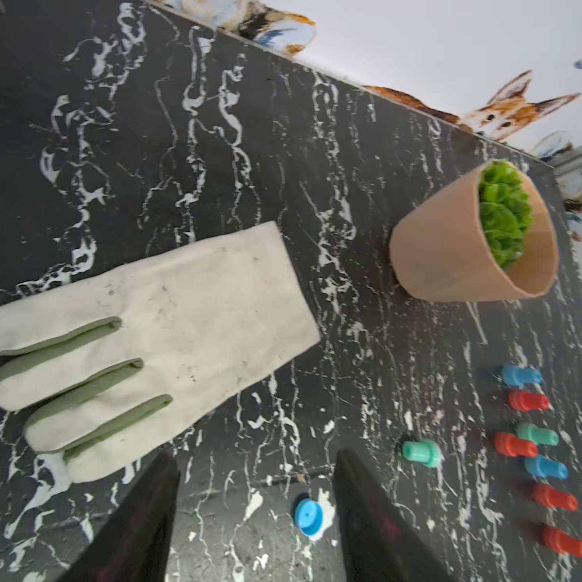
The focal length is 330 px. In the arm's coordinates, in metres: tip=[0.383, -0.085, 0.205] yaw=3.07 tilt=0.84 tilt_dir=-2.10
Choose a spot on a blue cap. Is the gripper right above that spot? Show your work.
Blue cap: pixel (310, 518)
Spot straight below the gripper: (157, 411)
Gap right in the picture ≈ 0.144 m
Gap up in the picture ≈ -0.093 m
Picture right, in the arm's axes = (cos(yaw), sin(yaw)) = (cos(3.07), sin(3.07)) = (-0.997, 0.072)
Picture up, in the arm's axes = (-sin(yaw), cos(yaw)) = (-0.072, -0.997)
Move = gap right × picture right + gap up × picture up = 0.144 × (-0.997, 0.072) + (-0.093) × (-0.072, -0.997) = (-0.137, 0.103) m
New position = tip + move = (0.383, -0.085) + (-0.137, 0.103) = (0.246, 0.018) m
Distance to move = √((-0.137)² + 0.103²) = 0.171 m
Lined up (within 0.02 m)? 0.171 ≥ 0.02, so no
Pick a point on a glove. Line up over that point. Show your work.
Glove: pixel (145, 342)
Spot straight below the gripper: (157, 411)
Gap right in the picture ≈ -0.014 m
Gap up in the picture ≈ 0.050 m
Picture right, in the arm's axes = (cos(yaw), sin(yaw)) = (cos(3.07), sin(3.07)) = (-0.997, 0.072)
Picture up, in the arm's axes = (-sin(yaw), cos(yaw)) = (-0.072, -0.997)
Move = gap right × picture right + gap up × picture up = -0.014 × (-0.997, 0.072) + 0.050 × (-0.072, -0.997) = (0.010, -0.051) m
New position = tip + move = (0.383, -0.085) + (0.010, -0.051) = (0.393, -0.136) m
Distance to move = √(0.010² + (-0.051)²) = 0.052 m
Already lined up (within 0.02 m)? 0.052 ≥ 0.02, so no
